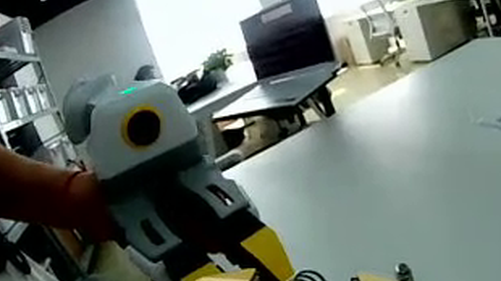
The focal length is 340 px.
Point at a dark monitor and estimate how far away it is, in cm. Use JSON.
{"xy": [288, 39], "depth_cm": 106.7}
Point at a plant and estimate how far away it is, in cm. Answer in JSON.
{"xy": [220, 58], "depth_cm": 330.1}
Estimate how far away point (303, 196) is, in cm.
59.5
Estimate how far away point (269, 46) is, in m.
1.121
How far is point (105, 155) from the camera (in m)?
0.185
